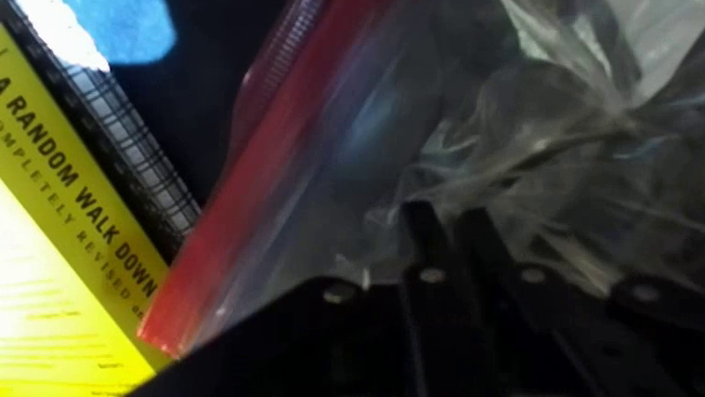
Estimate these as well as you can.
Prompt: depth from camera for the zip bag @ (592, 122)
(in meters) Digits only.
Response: 0.198

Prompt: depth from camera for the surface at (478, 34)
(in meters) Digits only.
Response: 0.196

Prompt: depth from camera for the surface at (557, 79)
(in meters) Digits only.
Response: 0.195

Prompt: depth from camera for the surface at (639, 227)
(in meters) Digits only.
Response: 0.204

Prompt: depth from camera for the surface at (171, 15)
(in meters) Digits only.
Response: 0.209

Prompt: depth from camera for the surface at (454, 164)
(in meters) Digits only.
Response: 0.201

